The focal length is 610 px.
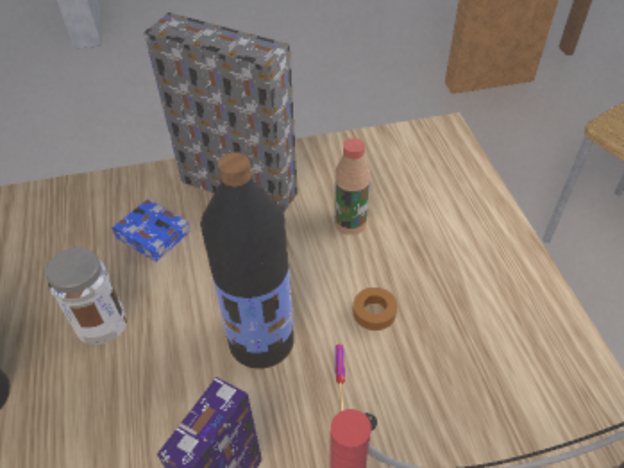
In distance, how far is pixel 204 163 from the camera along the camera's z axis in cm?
96.6

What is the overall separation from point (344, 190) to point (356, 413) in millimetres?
475

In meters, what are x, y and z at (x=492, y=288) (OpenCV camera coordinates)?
(0.261, 0.079, 0.868)

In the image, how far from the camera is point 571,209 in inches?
82.55

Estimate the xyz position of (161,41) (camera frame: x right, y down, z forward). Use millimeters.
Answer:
(-197, -252, 830)

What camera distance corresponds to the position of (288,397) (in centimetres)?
75.8

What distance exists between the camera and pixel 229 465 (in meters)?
0.610

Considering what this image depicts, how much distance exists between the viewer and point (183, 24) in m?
0.846

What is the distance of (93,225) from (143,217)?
0.289 feet

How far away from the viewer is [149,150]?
2.343 meters

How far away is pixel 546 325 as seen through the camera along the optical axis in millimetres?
822

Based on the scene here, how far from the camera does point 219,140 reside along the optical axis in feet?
2.996
